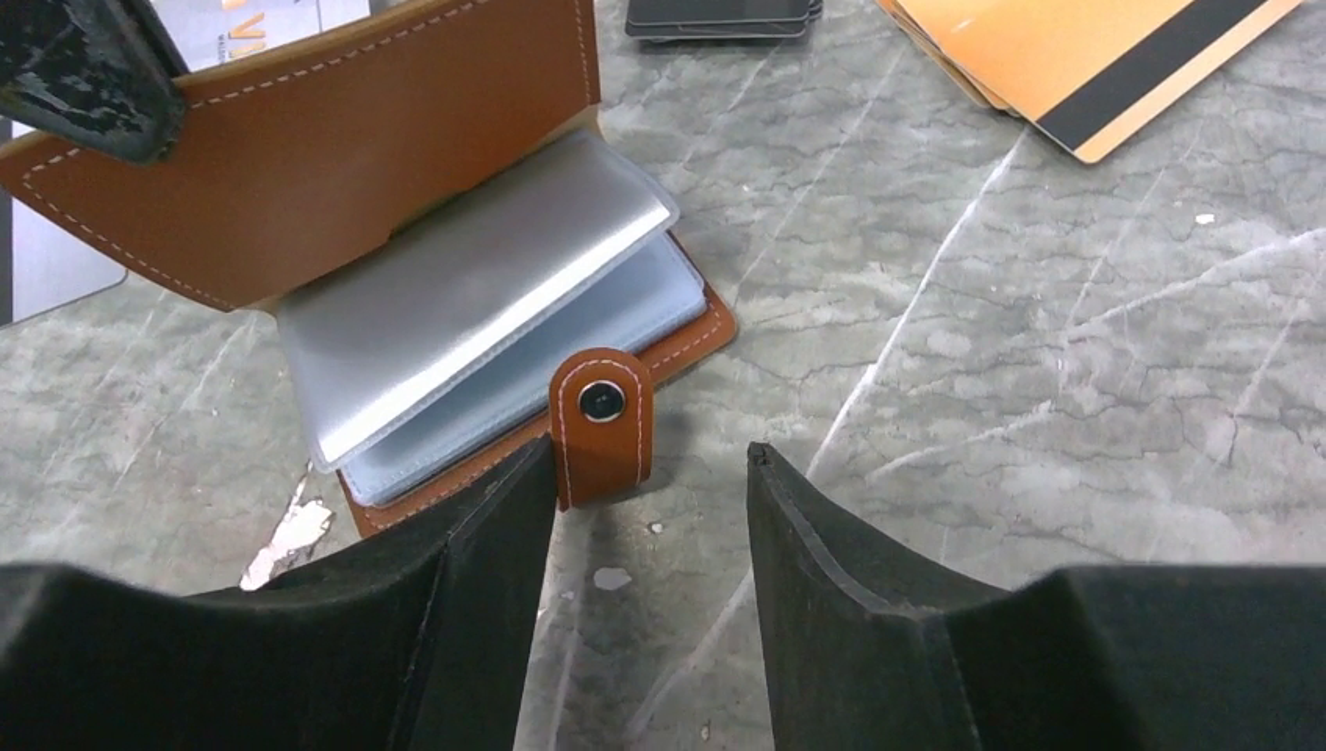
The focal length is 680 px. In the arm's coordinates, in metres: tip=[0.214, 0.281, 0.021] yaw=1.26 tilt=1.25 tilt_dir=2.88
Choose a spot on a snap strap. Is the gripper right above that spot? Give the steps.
Snap strap: pixel (602, 424)
Going straight down, the gripper lands at: (649, 458)
Offset right in the image: about -0.008 m
Offset up in the image: about 0.005 m
Image right, in the arm's axes = (cos(yaw), sin(yaw)) = (cos(1.26), sin(1.26)) = (0.306, 0.952)
Image up, in the arm's axes = (-sin(yaw), cos(yaw)) = (-0.952, 0.306)
Move = offset right * image right + offset up * image up = -0.008 * (0.306, 0.952) + 0.005 * (-0.952, 0.306) = (-0.007, -0.006) m
Target = tip + move = (0.214, 0.281) + (-0.007, -0.006) = (0.207, 0.275) m
Distance to move = sqrt((-0.007)^2 + (-0.006)^2) = 0.009 m
Lined up (within 0.02 m)? 0.009 < 0.02, so yes
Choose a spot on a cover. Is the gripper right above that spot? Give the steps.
Cover: pixel (313, 141)
Going straight down, the gripper lands at: (649, 458)
Offset right in the image: about -0.052 m
Offset up in the image: about 0.047 m
Image right, in the arm's axes = (cos(yaw), sin(yaw)) = (cos(1.26), sin(1.26)) = (0.306, 0.952)
Image up, in the arm's axes = (-sin(yaw), cos(yaw)) = (-0.952, 0.306)
Move = offset right * image right + offset up * image up = -0.052 * (0.306, 0.952) + 0.047 * (-0.952, 0.306) = (-0.061, -0.035) m
Target = tip + move = (0.214, 0.281) + (-0.061, -0.035) = (0.153, 0.246) m
Distance to move = sqrt((-0.061)^2 + (-0.035)^2) = 0.070 m
Lined up (within 0.02 m)? 0.070 >= 0.02, so no
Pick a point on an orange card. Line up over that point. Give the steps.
Orange card: pixel (1095, 64)
Going straight down, the gripper lands at: (649, 458)
Offset right in the image: about 0.119 m
Offset up in the image: about 0.107 m
Image right, in the arm's axes = (cos(yaw), sin(yaw)) = (cos(1.26), sin(1.26)) = (0.306, 0.952)
Image up, in the arm's axes = (-sin(yaw), cos(yaw)) = (-0.952, 0.306)
Move = offset right * image right + offset up * image up = 0.119 * (0.306, 0.952) + 0.107 * (-0.952, 0.306) = (-0.065, 0.146) m
Target = tip + move = (0.214, 0.281) + (-0.065, 0.146) = (0.149, 0.427) m
Distance to move = sqrt((-0.065)^2 + 0.146^2) = 0.160 m
Already lined up (within 0.02 m)? 0.160 >= 0.02, so no
